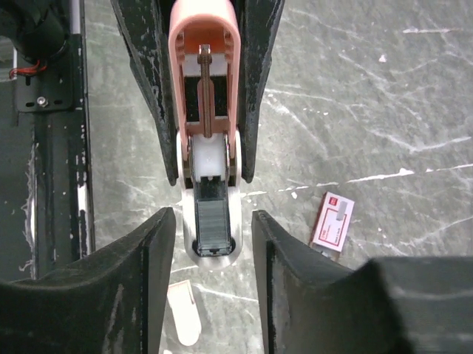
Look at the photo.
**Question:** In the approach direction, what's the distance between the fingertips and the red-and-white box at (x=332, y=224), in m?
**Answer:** 0.132 meters

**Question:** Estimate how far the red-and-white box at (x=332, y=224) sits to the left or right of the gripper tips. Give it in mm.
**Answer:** right 139 millimeters

